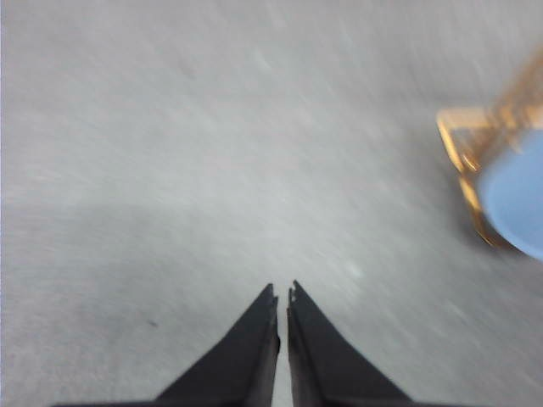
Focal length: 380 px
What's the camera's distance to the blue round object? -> About 28.1 centimeters.
